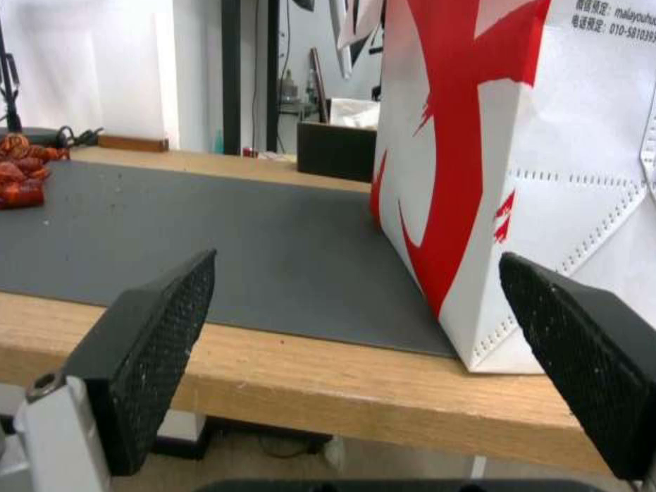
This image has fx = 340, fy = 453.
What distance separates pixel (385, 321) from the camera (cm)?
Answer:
around 26 cm
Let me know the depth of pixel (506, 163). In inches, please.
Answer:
around 7 in
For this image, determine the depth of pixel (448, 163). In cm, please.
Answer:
around 23 cm
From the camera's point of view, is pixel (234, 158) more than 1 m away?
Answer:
no
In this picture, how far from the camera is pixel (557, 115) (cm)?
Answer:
around 18 cm
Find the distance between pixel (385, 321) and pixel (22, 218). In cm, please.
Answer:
around 41 cm
